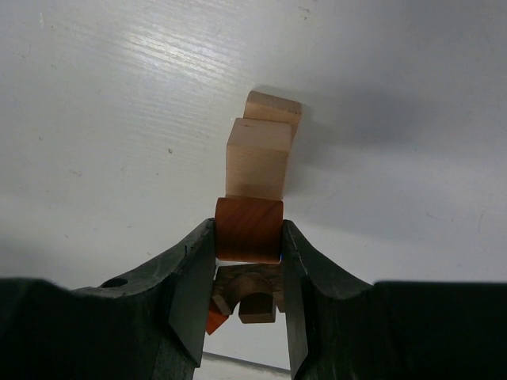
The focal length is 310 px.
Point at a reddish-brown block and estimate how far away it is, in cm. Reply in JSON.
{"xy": [249, 229], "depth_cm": 14.0}
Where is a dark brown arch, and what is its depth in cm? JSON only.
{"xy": [250, 293], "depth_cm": 27.2}
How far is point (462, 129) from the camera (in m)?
0.172
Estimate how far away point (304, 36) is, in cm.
15.1
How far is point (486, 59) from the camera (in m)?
0.149
